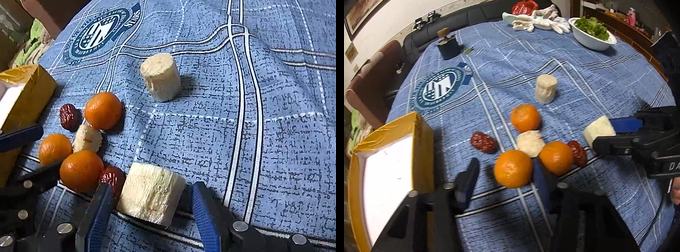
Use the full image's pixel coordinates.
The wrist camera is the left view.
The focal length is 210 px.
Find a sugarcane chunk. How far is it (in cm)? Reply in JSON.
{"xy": [151, 197], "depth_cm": 10.5}
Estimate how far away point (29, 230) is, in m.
0.107
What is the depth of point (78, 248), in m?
0.068
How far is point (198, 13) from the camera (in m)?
0.191
